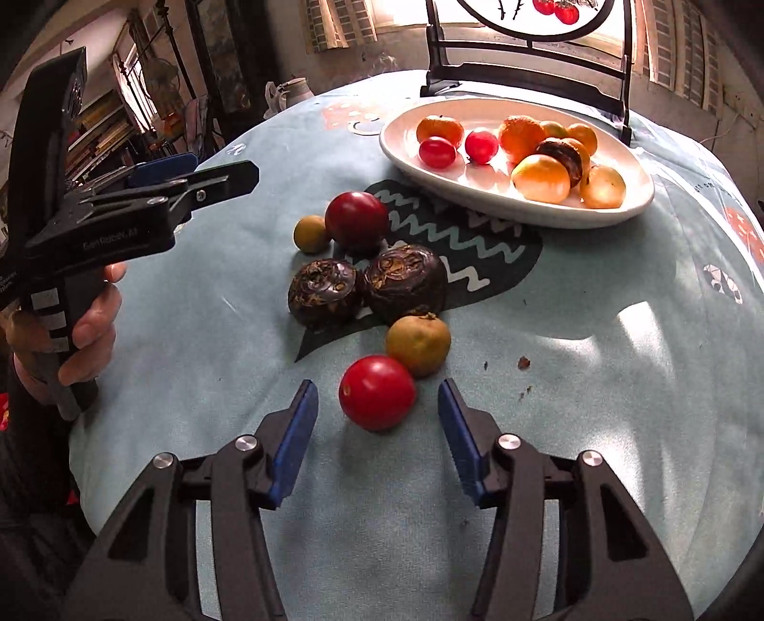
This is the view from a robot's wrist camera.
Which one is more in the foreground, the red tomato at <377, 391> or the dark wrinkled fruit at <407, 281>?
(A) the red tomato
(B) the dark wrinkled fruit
A
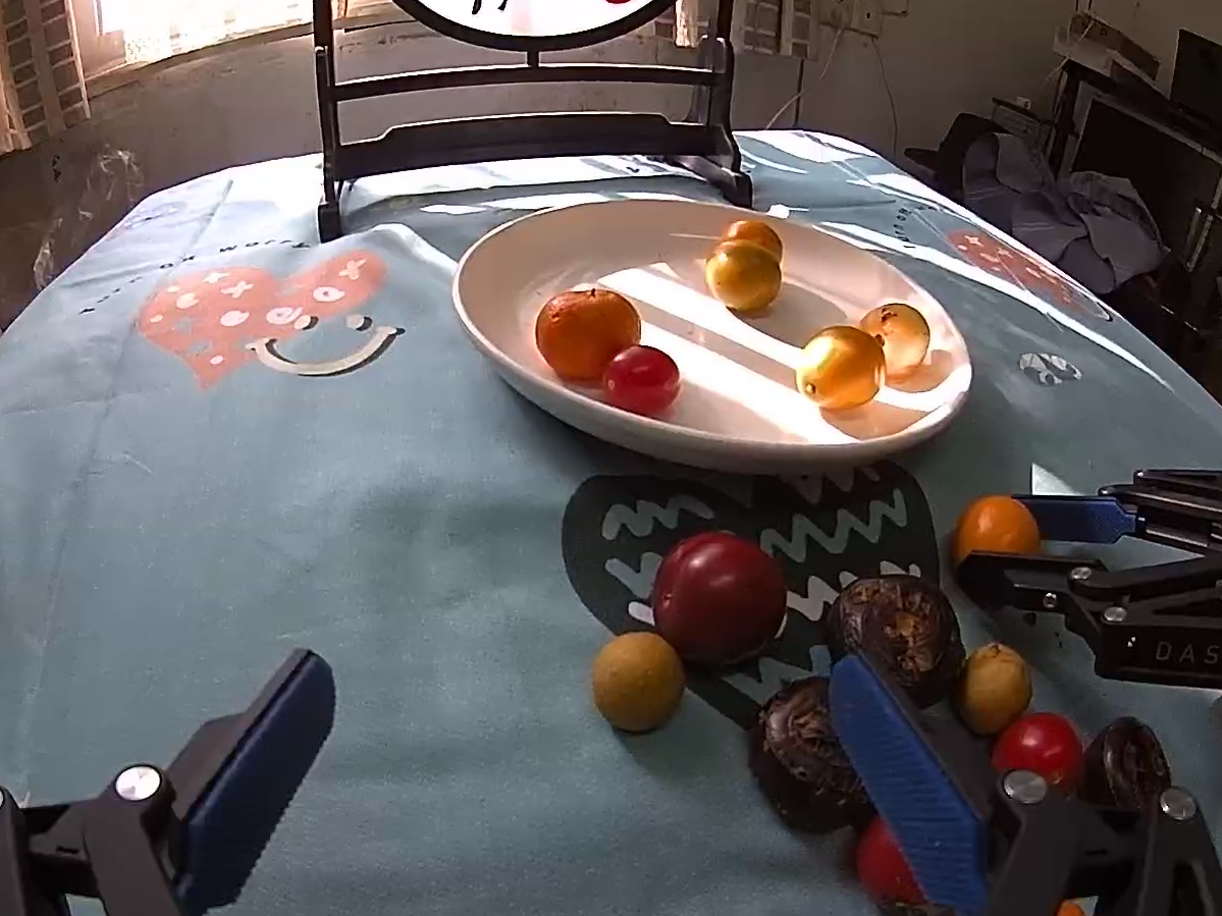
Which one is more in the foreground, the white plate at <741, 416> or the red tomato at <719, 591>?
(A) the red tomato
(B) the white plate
A
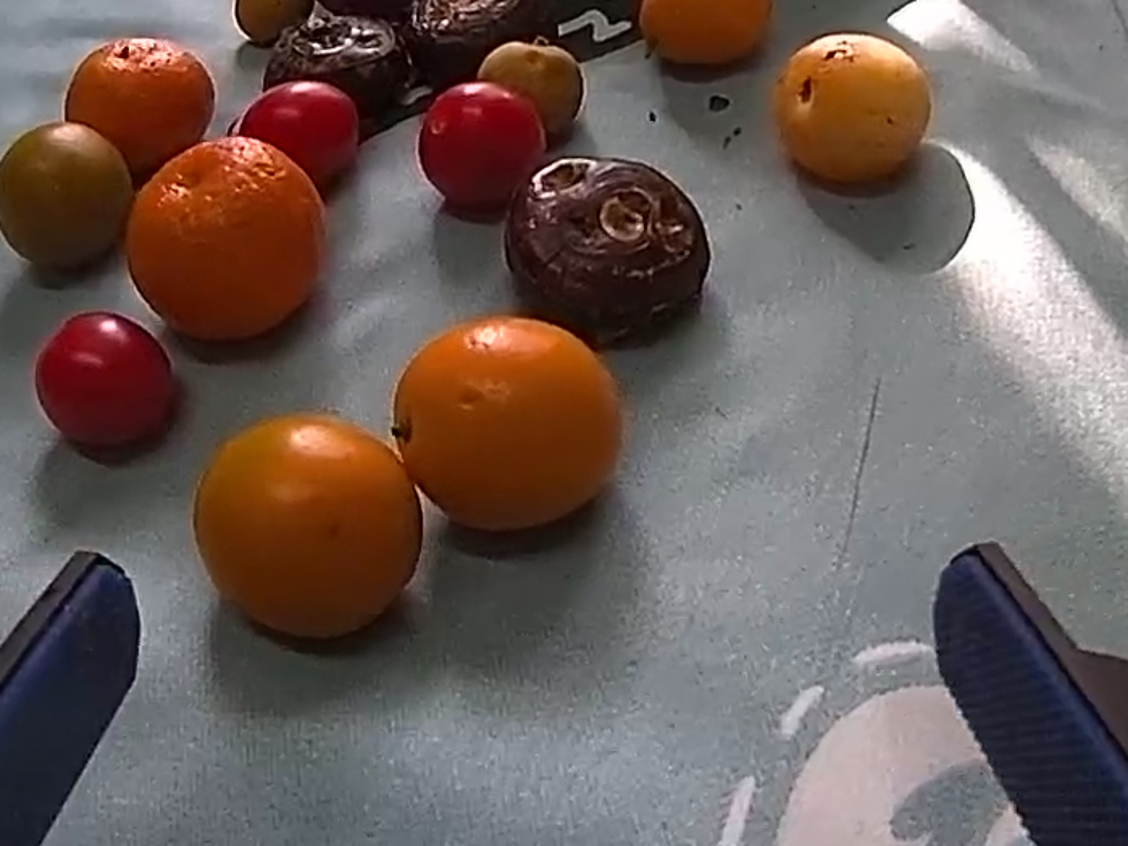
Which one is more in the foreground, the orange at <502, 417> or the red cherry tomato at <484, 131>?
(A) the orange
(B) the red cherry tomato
A
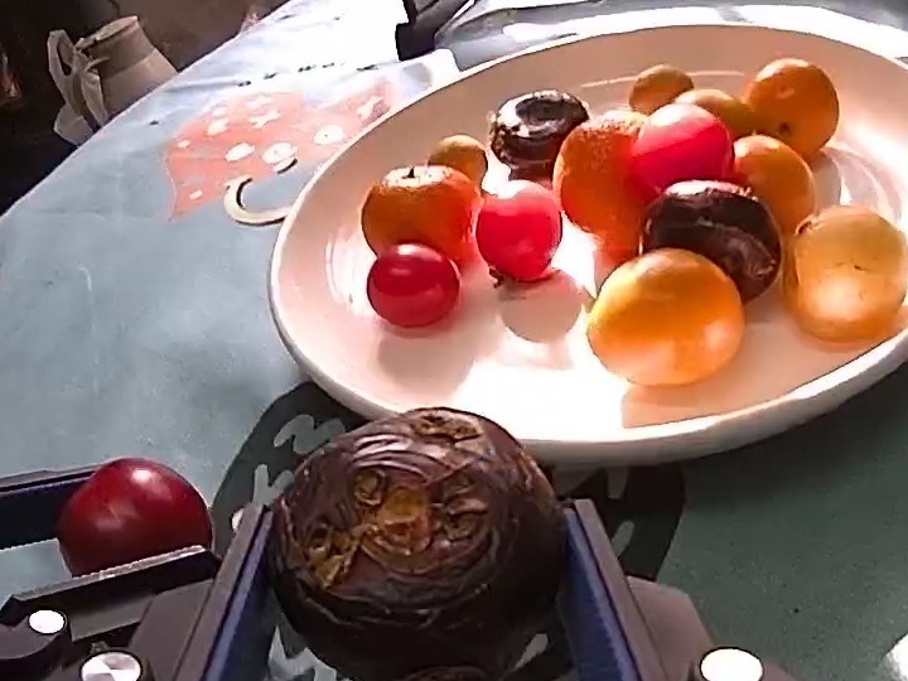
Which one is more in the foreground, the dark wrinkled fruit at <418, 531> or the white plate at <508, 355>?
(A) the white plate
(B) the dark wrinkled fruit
B
